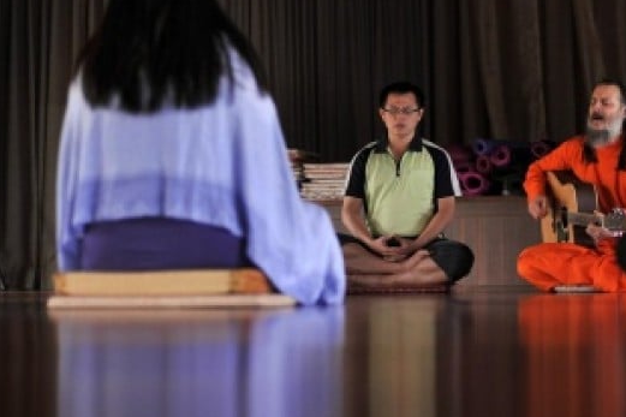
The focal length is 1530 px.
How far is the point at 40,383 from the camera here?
3.23 ft

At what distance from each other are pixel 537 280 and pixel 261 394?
4053 millimetres

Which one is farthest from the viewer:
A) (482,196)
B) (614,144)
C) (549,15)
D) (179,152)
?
(549,15)

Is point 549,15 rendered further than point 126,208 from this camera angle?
Yes

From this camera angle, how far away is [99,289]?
3.18 metres

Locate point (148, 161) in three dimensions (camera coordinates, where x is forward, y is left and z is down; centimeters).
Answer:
(306, 32, -9)

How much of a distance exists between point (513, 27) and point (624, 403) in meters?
7.58

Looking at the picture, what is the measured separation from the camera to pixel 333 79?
825 cm

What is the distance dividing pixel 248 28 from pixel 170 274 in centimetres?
444

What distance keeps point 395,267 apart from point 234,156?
172cm

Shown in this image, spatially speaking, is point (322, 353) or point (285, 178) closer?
point (322, 353)

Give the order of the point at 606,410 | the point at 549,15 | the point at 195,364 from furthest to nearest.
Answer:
the point at 549,15 > the point at 195,364 > the point at 606,410

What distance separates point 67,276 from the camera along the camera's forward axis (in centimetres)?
319

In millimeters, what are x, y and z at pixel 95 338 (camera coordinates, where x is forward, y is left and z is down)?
(1708, 239, 143)

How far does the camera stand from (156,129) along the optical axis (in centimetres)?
307

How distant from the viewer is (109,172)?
3.08 m

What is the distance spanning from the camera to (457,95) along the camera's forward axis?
849cm

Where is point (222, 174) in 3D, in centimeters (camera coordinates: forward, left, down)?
(307, 18, -7)

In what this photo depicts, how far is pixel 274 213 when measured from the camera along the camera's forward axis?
3.17 m

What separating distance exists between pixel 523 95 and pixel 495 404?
7.53 m

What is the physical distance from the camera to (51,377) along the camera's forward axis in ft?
3.43

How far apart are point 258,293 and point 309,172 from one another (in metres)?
3.68
